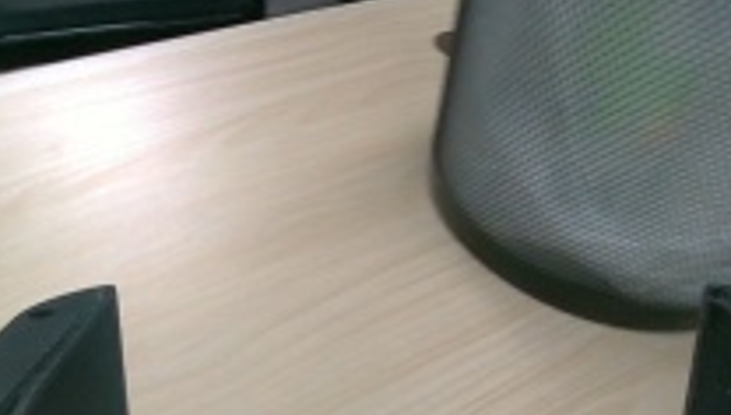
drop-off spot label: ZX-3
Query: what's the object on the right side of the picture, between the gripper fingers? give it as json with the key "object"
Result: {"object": "mesh bin"}
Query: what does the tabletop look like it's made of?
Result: it looks like light wood or a wood-effect laminate.
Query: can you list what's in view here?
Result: there's a dark mesh container on a pale surface, two black gripper fingers at the bottom corners, and something black at the top left.
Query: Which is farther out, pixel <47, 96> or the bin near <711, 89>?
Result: pixel <47, 96>
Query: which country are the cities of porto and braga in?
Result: porto and braga are both in portugal.
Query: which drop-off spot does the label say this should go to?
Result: spot zx-3
